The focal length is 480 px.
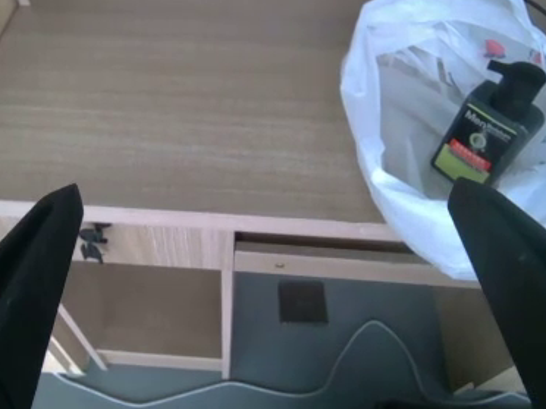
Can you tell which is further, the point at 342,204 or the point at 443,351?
the point at 443,351

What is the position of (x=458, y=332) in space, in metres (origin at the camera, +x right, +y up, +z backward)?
(0.393, -0.274, -1.080)

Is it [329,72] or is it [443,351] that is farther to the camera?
[443,351]

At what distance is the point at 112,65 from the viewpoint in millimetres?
580

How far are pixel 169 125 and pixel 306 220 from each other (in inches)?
7.29

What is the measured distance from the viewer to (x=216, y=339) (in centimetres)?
99.5

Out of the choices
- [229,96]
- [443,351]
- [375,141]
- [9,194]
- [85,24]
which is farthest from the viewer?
[443,351]

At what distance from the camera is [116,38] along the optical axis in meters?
0.608

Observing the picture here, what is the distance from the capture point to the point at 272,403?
1.039 meters

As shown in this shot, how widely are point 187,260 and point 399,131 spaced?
27.9 centimetres

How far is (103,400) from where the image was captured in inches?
39.46

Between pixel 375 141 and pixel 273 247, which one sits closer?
pixel 375 141

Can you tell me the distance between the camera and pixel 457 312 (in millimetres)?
1098

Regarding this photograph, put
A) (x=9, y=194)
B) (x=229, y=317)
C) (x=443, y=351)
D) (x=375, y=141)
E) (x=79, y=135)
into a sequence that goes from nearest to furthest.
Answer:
(x=375, y=141)
(x=9, y=194)
(x=79, y=135)
(x=229, y=317)
(x=443, y=351)

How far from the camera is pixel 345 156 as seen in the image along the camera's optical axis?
53.0cm

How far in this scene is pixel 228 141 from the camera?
0.525m

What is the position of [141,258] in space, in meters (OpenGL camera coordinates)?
(-0.156, -0.066, -0.566)

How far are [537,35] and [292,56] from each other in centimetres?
26.6

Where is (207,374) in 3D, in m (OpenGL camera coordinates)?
(-0.144, -0.378, -1.059)

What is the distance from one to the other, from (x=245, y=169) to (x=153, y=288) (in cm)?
62.1

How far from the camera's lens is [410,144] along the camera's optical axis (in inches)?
21.07

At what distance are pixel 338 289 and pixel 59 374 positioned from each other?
0.677 m

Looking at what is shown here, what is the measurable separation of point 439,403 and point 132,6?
3.228 ft
